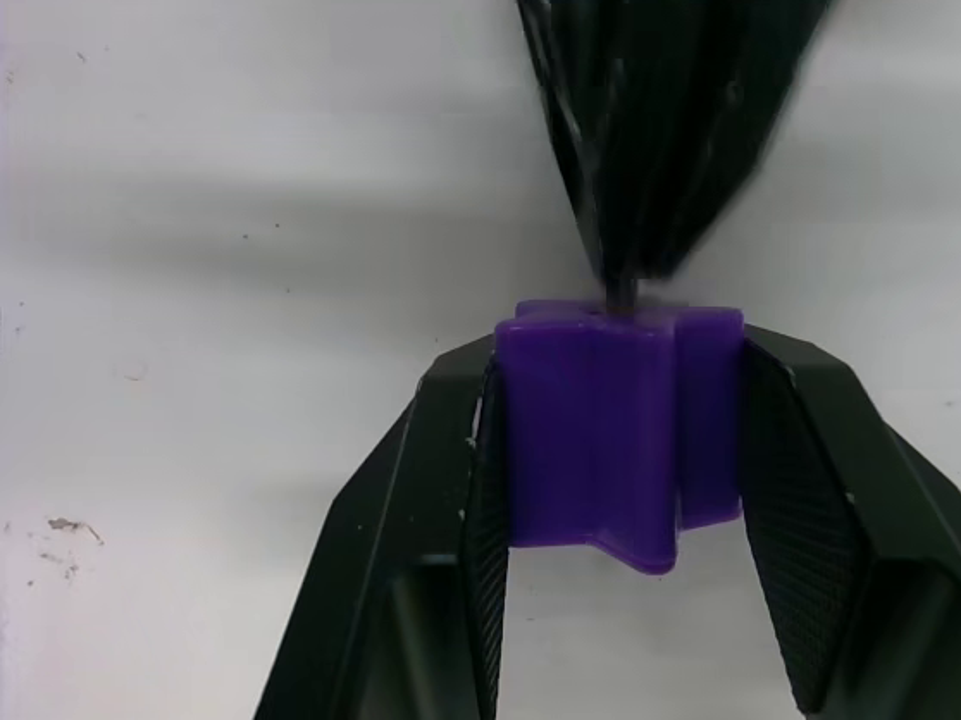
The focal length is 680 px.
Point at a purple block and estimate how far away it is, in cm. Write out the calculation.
Pixel: (619, 429)
Edge pixels: (615, 556), (620, 315)
Span in pixels = √((620 - 615)² + (556 - 315)²) = 241 px
Real span ≈ 2.9 cm
Distance from the camera = focal length · real span / span in pixels = 680 · 2.9 / 241 = 8.2 cm
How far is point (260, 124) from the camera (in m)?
0.098
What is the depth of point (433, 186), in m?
0.101
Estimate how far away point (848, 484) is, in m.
0.061
